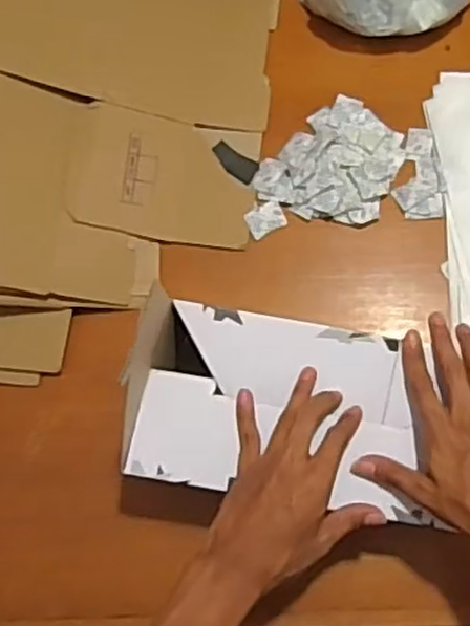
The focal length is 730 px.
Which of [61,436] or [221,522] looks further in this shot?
[61,436]

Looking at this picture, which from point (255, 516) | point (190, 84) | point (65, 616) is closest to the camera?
point (255, 516)

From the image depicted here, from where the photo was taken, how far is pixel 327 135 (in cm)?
77.6

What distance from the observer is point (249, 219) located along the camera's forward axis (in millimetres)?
769

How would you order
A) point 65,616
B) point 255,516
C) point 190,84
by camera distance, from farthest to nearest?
point 190,84 > point 65,616 > point 255,516

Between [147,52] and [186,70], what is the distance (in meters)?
0.045

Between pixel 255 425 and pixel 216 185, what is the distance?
29.2cm

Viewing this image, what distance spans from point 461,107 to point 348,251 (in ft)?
0.689

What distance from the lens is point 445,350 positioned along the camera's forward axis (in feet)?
1.949

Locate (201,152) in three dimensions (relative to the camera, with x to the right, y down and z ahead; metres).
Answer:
(-0.034, -0.173, 0.788)

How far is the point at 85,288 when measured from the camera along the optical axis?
0.748m

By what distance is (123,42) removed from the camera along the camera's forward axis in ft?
2.620

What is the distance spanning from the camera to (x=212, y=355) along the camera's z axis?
623 mm

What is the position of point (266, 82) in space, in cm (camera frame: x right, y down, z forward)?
(3.7, -26.1, 81.4)

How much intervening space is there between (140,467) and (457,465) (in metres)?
0.250

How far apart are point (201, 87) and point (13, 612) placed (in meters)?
0.554

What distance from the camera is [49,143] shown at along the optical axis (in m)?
0.762

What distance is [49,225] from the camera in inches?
29.52

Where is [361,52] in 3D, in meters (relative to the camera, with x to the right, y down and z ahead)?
(0.147, -0.302, 0.822)

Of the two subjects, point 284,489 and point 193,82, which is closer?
point 284,489

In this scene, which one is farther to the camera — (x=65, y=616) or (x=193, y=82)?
(x=193, y=82)

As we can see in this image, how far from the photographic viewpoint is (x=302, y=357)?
617mm

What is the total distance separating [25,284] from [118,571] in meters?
0.281
